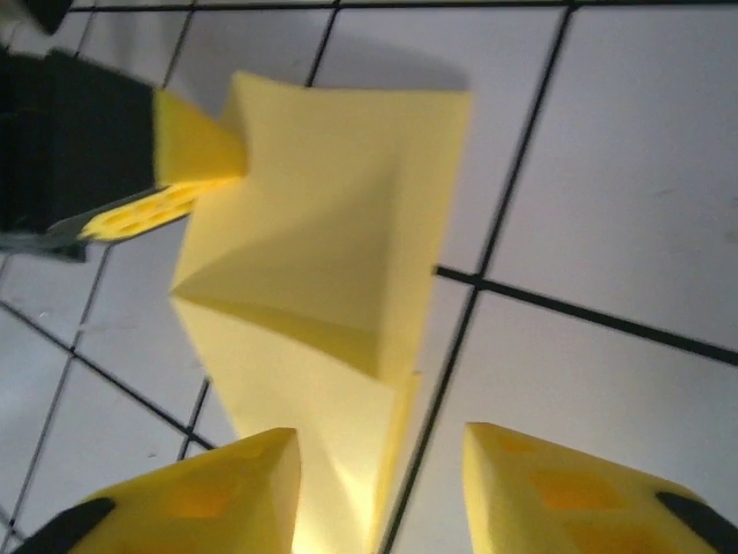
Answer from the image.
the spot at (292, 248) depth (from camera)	6.9 inches
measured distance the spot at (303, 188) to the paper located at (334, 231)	0.9 inches
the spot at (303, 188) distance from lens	7.0 inches
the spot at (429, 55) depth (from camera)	6.9 inches
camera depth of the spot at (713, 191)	5.0 inches
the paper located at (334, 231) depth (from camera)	6.8 inches
